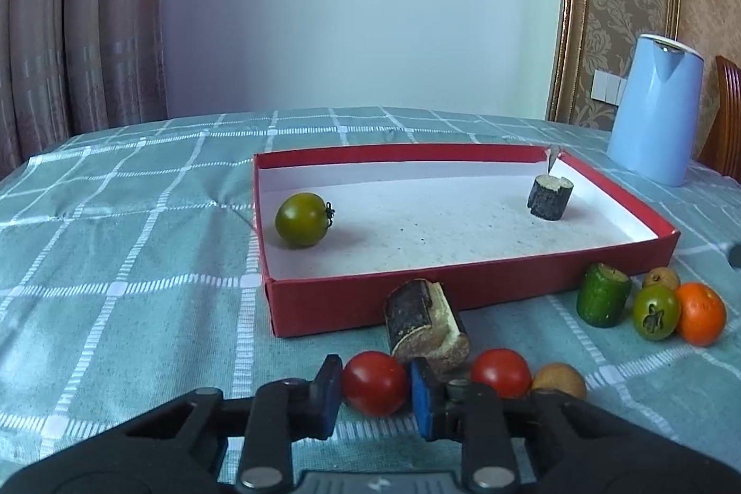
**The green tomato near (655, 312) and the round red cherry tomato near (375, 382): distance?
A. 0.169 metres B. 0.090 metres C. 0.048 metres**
A

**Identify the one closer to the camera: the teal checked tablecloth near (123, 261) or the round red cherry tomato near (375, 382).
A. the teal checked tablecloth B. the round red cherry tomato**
B

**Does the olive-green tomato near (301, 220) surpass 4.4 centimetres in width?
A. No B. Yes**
A

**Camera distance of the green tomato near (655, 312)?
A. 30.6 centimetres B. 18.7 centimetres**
B

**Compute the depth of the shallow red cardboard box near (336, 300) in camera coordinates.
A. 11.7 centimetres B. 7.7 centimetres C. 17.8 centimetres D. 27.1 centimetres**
C

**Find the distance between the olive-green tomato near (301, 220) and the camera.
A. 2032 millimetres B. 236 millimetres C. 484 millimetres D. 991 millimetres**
B

